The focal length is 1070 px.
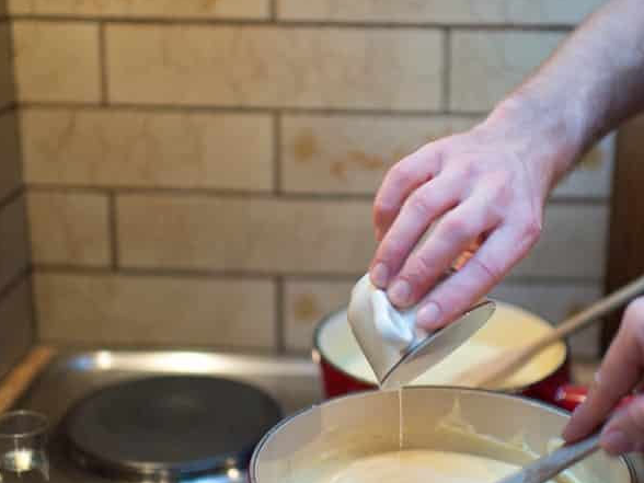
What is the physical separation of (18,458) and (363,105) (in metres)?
0.53

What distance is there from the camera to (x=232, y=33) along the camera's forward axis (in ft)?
3.93

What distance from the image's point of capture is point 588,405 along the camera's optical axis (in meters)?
0.69

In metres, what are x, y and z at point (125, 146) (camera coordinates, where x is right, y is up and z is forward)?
(-0.22, 0.11, 1.25)

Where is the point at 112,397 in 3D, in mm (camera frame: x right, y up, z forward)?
(-219, -163, 1135)

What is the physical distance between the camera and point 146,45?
121 cm

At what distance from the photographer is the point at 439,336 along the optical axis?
779 mm

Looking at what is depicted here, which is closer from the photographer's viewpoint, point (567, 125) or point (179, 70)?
point (567, 125)

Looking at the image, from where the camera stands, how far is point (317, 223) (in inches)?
49.7

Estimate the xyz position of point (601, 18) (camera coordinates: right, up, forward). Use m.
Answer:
(0.25, 0.20, 0.97)

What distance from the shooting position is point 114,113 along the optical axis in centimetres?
124

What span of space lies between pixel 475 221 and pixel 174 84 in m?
0.54

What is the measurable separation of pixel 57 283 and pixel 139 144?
0.66ft

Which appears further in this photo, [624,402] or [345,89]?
[345,89]

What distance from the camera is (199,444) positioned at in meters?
1.04

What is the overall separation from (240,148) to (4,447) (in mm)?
446

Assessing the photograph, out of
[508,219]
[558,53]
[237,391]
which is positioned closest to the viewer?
[508,219]

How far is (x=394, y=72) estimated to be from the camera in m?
1.20

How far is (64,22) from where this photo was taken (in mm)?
1209

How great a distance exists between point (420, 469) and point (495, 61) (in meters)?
0.51

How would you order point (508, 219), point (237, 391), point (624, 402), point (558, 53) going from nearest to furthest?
point (624, 402) → point (508, 219) → point (558, 53) → point (237, 391)

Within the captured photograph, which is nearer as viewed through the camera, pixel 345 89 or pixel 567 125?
pixel 567 125
